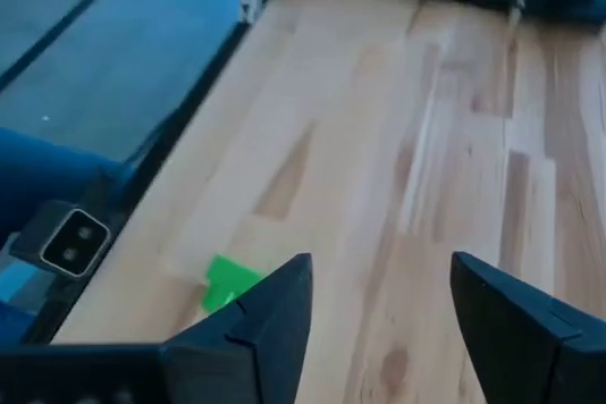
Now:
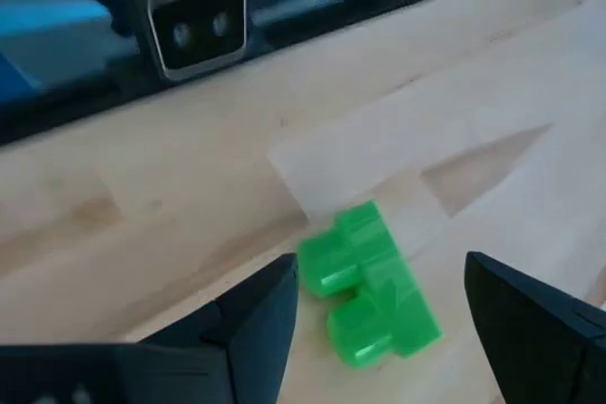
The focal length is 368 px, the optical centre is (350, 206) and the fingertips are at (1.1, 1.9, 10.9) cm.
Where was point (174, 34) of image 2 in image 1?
[65, 257]
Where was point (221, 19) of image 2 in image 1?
[84, 230]
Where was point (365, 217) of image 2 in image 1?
[226, 267]
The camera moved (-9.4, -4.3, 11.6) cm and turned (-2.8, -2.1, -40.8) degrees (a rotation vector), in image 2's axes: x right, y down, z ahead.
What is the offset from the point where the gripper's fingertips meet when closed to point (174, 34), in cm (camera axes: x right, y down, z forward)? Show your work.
In image 1: (65, 257)
Lens distortion: too large to triangulate
Depth by eye: about 15.5 cm
Right of the camera = (x - centre x) * depth / focal length = (174 - 350) * 15.5 / 368 = -7.4 cm
Down from the camera = (y - centre y) * depth / focal length = (34 - 206) * 15.5 / 368 = -7.2 cm
From the fingertips = (right, down, depth) - fingertips = (-7.4, -7.2, 15.5) - (1.1, 1.9, 10.9) = (-8.5, -9.1, 4.6) cm
Between the fingers? no
